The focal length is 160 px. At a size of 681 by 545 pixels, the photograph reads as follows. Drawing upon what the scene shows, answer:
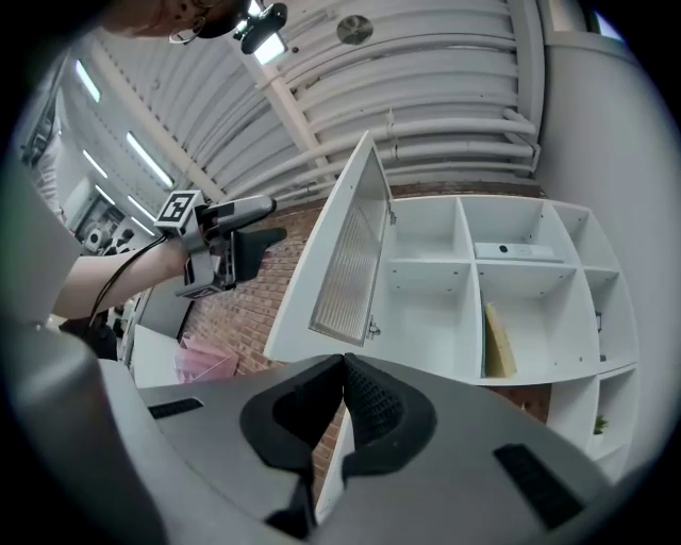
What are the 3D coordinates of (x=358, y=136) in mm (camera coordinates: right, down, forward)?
(103, -979, 970)

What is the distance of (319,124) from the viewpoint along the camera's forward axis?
1.207 metres

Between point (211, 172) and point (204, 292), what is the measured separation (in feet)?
9.774

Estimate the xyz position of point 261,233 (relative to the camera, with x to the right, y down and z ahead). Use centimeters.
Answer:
(-13.6, -6.2, 24.4)

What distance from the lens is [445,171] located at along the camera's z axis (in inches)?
40.43

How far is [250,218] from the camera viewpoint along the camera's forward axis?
20.4cm

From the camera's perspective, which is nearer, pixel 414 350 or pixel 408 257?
pixel 414 350

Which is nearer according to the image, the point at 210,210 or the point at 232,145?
the point at 210,210

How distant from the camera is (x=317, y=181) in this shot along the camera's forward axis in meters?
1.433

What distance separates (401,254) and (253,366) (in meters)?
1.139

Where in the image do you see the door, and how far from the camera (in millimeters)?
(350, 266), 321 millimeters

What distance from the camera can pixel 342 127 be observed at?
47.89 inches

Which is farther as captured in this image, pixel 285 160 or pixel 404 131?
pixel 285 160

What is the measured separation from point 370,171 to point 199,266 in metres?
0.482

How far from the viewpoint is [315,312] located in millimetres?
218

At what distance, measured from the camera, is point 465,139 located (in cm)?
81.6

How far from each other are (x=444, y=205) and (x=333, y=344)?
70.6 centimetres

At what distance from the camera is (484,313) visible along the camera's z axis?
0.409 m
